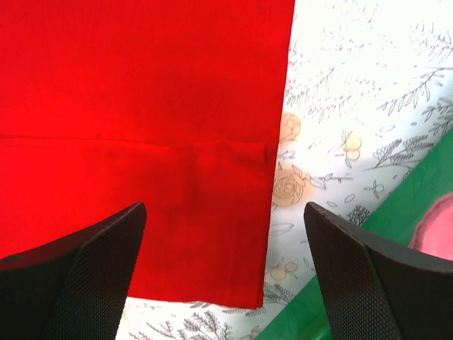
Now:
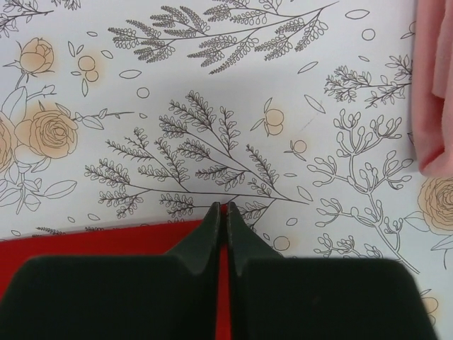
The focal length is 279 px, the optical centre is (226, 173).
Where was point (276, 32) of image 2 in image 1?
out of view
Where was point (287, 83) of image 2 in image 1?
out of view
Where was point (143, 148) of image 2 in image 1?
out of view
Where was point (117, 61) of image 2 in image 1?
out of view
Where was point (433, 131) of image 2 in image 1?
out of view
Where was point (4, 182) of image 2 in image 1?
out of view
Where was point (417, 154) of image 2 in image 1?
out of view
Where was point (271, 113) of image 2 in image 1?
out of view
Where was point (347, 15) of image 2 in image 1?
out of view
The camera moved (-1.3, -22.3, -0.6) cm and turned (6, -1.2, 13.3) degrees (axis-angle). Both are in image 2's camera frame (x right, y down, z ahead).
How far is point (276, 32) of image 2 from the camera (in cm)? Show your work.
Match in image 1: out of view, so can't triangulate
Depth ~ 13.7 cm
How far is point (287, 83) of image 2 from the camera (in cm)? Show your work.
Match in image 1: out of view, so can't triangulate
Depth ~ 14.1 cm
